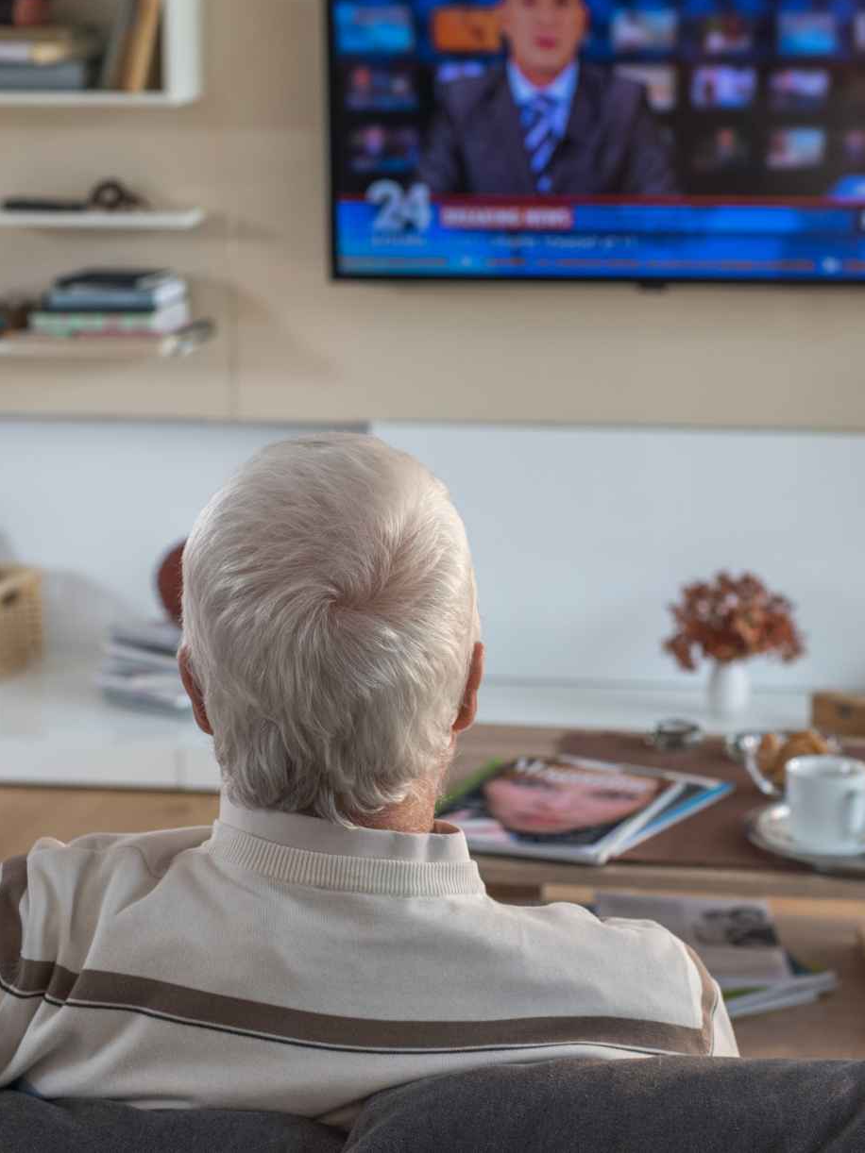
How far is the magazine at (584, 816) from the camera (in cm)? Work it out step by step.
Edges: (437, 815), (731, 785)
Physical span: about 36.8 cm
Span in pixels = sqrt((731 - 437)^2 + (815 - 785)^2) = 296 px
Focal length: about 1870 px
Distance = focal length * physical span / span in pixels = 1870 * 36.8 / 296 = 232.5 cm
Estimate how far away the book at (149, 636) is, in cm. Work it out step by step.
Edges: (110, 627), (181, 639)
Physical span: about 16.1 cm
Span in pixels = sqrt((181 - 110)^2 + (639 - 627)^2) = 72 px
Distance = focal length * physical span / span in pixels = 1870 * 16.1 / 72 = 418.2 cm
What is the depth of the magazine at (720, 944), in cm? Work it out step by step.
Edges: (597, 896), (836, 982)
Physical span: about 32.7 cm
Span in pixels = sqrt((836 - 597)^2 + (982 - 896)^2) = 254 px
Distance = focal length * physical span / span in pixels = 1870 * 32.7 / 254 = 240.7 cm
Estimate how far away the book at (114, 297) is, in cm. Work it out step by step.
Edges: (43, 305), (186, 292)
Physical span: about 30.7 cm
Span in pixels = sqrt((186 - 43)^2 + (305 - 292)^2) = 144 px
Distance = focal length * physical span / span in pixels = 1870 * 30.7 / 144 = 398.7 cm
